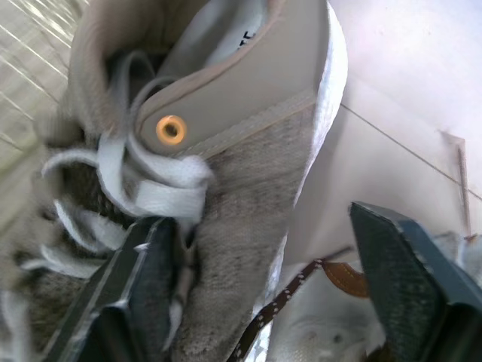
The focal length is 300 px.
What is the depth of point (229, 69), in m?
0.08
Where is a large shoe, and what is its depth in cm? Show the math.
Position in the image: (242, 98)
Edges: (38, 130), (286, 225)
Apparent size = √((286 - 38)² + (225 - 130)²) = 266 px
True size ≈ 7.5 cm
Depth = focal length × true size / apparent size = 300 × 7.5 / 266 = 8.5 cm
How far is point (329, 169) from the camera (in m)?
0.15
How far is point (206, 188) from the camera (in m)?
0.09
